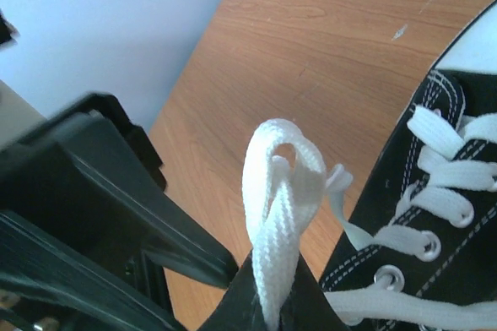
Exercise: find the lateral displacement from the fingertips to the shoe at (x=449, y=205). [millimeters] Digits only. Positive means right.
61

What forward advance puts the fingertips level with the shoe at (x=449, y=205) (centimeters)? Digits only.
2.5

